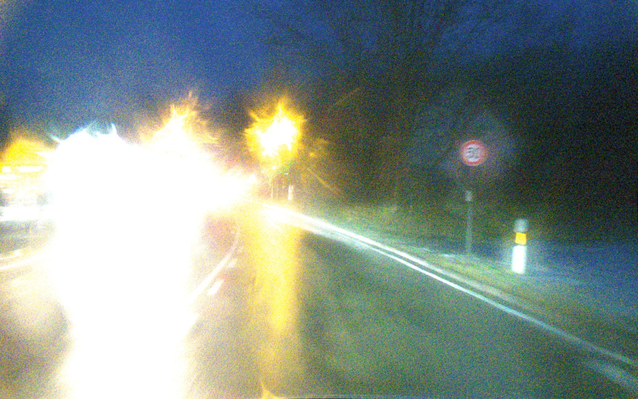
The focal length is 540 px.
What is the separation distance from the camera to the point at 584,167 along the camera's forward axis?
24.7 metres

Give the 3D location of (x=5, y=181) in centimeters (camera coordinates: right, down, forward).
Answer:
(-1492, -68, 2507)

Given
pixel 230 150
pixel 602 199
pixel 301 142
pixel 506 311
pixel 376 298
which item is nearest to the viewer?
pixel 506 311

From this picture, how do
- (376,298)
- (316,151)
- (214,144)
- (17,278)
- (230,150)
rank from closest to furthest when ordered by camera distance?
(376,298) < (17,278) < (316,151) < (214,144) < (230,150)

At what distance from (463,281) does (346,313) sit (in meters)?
3.23

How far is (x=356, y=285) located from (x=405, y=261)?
3.93 meters

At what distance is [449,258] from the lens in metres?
11.6

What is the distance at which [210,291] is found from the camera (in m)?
8.51

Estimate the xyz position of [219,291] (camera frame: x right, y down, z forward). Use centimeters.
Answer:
(-168, 145, 862)

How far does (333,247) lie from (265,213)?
186 feet

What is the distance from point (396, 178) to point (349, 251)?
11.6 meters

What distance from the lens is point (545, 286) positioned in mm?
8044

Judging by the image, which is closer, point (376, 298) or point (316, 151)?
point (376, 298)

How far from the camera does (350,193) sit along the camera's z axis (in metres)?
27.2

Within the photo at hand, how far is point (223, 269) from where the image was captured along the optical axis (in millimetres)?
11086

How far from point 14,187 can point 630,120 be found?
57277mm

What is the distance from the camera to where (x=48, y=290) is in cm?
843

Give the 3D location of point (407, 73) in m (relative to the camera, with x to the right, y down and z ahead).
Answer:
(3.50, -4.89, 22.46)

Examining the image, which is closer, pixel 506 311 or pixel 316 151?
pixel 506 311

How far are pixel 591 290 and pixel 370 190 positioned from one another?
741 inches

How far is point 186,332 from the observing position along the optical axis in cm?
618

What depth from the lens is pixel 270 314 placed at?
7009mm

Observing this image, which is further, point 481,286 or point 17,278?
point 17,278
